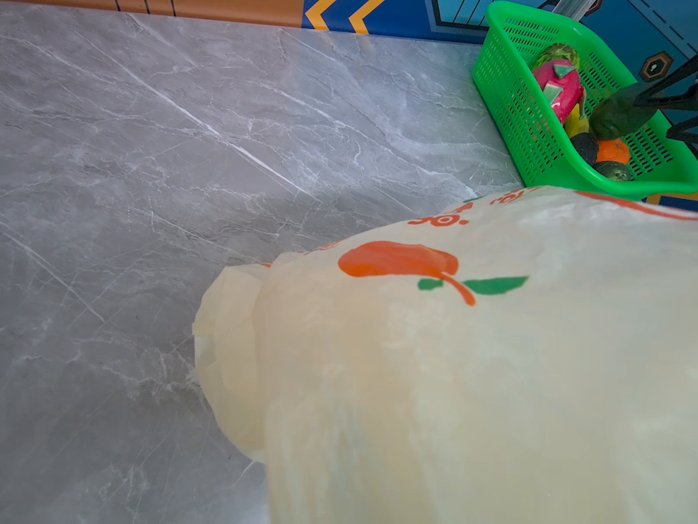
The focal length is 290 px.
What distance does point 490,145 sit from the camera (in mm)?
499

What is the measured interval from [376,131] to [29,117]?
404 millimetres

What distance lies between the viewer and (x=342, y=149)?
402 mm

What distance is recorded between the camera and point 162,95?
35.6 cm

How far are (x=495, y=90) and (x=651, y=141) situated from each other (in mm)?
264

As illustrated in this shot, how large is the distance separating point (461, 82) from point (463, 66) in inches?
2.05

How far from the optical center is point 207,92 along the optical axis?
1.238 feet

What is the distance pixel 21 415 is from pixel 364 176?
384 mm

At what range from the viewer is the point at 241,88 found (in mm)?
396

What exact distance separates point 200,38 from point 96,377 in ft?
1.40

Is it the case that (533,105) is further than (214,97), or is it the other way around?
(533,105)

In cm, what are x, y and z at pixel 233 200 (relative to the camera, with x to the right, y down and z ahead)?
(-13.1, -6.5, 32.7)

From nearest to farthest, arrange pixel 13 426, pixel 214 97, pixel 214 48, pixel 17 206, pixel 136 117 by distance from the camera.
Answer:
pixel 13 426
pixel 17 206
pixel 136 117
pixel 214 97
pixel 214 48

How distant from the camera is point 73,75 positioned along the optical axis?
0.33 meters

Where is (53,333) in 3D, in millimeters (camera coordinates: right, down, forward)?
(-243, 55, 236)

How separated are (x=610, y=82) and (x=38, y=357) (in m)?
0.88

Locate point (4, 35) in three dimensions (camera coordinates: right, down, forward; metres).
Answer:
(-0.405, -0.249, 0.329)

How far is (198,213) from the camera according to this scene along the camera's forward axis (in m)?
0.31

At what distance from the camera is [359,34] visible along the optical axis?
20.74 inches

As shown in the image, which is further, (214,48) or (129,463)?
(214,48)

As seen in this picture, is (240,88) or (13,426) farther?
(240,88)

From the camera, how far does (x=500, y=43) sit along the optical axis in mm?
479

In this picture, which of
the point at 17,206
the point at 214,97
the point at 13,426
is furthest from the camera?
the point at 214,97
